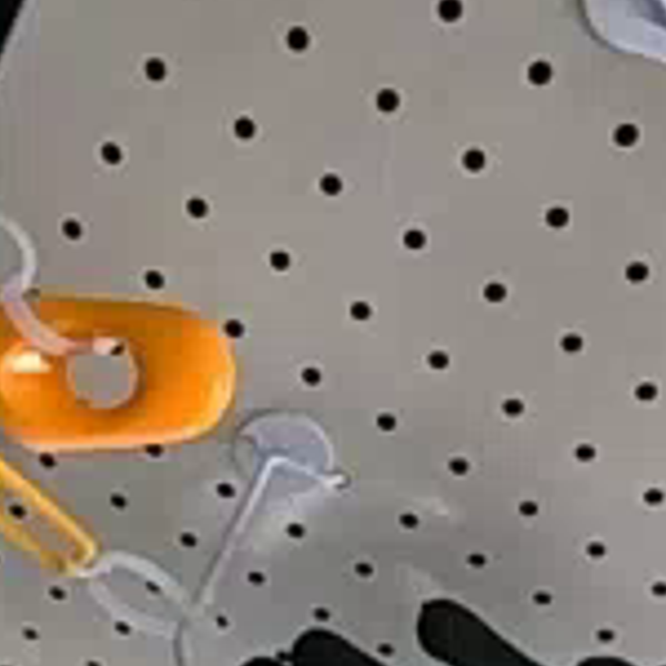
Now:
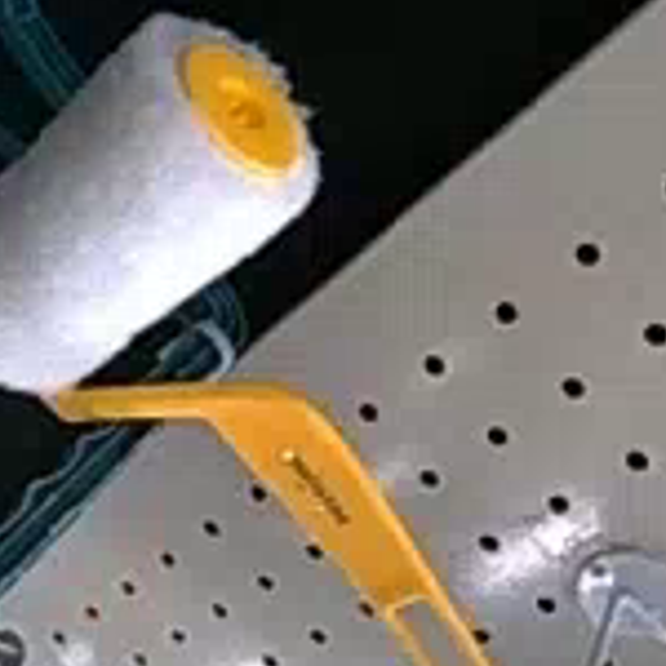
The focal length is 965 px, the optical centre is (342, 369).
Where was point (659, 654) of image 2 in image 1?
[334, 503]
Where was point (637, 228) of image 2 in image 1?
[138, 117]
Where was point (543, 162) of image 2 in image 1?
[39, 82]
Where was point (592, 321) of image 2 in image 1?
[142, 213]
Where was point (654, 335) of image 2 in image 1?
[200, 210]
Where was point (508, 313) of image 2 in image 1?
[77, 230]
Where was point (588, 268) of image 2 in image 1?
[117, 166]
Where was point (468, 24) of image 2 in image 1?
out of view
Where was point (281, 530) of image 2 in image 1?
out of view
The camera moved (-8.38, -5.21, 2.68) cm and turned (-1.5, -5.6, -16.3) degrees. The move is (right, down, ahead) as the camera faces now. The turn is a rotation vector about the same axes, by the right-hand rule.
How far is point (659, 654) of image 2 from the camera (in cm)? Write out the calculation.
In image 1: (334, 503)
Lens distortion: small
With the camera's turn undone = (334, 503) rotated by (1.5, 5.6, 16.3) degrees = (393, 484)
Disparity in x = 393 - 659 = -266 px
Pixels from centre = 393 - 342 = 51 px
Depth = (focal length · move right - pixels from centre · move ahead) / disparity = (965 · (-8.38) - 51 · 2.68) / (-266) = (-8086.7 - 136.68) / (-266) = -8223.38 / (-266) = 30.9 cm
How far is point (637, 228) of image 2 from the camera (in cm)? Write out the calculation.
In image 1: (138, 117)
Lens distortion: small
With the camera's turn undone = (138, 117) rotated by (1.5, 5.6, 16.3) degrees = (314, 60)
Disparity in x = 314 - 637 = -323 px
Pixels from centre = 314 - 342 = -28 px
Depth = (focal length · move right - pixels from centre · move ahead) / disparity = (965 · (-8.38) - (-28) · 2.68) / (-323) = (-8086.7 - (-75.04)) / (-323) = -8011.66 / (-323) = 24.8 cm
